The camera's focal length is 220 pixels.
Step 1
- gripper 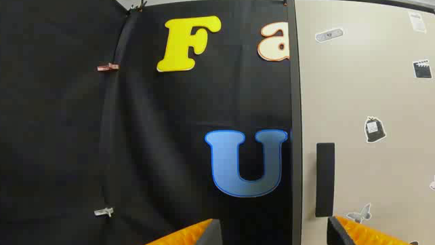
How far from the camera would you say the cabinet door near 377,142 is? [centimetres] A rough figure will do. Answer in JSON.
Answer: {"value_cm": 29}
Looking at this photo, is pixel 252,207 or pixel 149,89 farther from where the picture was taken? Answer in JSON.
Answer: {"value": "pixel 149,89"}
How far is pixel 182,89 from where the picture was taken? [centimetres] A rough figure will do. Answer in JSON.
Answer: {"value_cm": 93}
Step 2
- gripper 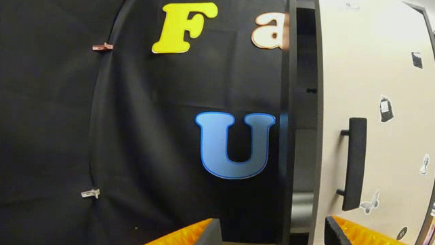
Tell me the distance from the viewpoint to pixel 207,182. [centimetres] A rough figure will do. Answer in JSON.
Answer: {"value_cm": 90}
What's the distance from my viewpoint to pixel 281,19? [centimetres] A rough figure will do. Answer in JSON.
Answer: {"value_cm": 91}
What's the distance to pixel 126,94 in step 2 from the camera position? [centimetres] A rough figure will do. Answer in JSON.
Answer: {"value_cm": 92}
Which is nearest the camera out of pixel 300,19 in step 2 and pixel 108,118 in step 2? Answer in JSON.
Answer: {"value": "pixel 300,19 in step 2"}
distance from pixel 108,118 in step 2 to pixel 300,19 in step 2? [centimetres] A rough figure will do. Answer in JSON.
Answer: {"value_cm": 89}
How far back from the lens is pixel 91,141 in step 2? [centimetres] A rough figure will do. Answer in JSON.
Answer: {"value_cm": 87}
